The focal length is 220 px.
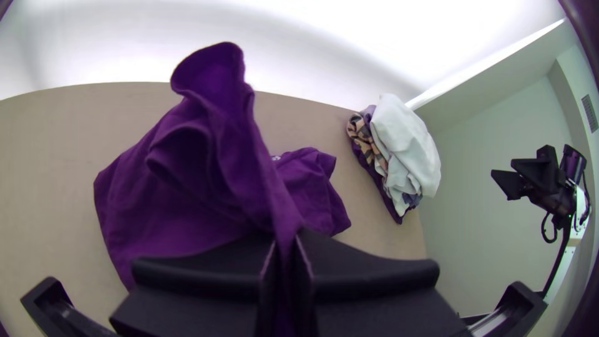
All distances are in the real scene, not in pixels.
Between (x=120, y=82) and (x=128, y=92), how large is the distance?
29mm

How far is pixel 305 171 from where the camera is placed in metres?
0.331

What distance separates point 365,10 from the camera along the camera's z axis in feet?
1.097

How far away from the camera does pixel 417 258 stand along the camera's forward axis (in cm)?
56.6

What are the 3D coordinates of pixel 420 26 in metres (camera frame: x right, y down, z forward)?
(0.350, -0.377, 0.374)

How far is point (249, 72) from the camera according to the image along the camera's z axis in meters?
0.443

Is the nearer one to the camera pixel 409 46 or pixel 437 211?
pixel 409 46

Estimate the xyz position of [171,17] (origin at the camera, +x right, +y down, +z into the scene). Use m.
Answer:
(-0.194, -0.266, 0.259)

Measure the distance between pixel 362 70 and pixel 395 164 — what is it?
0.303 m

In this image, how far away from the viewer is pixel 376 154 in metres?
0.487

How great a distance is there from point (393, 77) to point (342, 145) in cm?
37.1

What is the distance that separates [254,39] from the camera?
37.7cm

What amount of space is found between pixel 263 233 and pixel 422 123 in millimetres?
604

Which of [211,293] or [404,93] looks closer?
[211,293]

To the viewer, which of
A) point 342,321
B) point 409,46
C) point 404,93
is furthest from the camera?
point 404,93

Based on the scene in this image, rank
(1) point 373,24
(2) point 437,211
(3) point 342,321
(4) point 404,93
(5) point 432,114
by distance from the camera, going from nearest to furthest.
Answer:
1. (3) point 342,321
2. (1) point 373,24
3. (4) point 404,93
4. (5) point 432,114
5. (2) point 437,211

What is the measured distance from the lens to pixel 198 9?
26.4 cm

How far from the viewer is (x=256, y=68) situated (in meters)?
0.457

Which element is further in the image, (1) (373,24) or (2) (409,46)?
(2) (409,46)

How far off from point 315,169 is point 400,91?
66.7cm

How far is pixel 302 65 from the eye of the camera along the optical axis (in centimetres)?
49.8

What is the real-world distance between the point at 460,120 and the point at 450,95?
704 mm

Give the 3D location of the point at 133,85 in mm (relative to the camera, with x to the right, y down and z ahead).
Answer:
(-263, -152, 283)
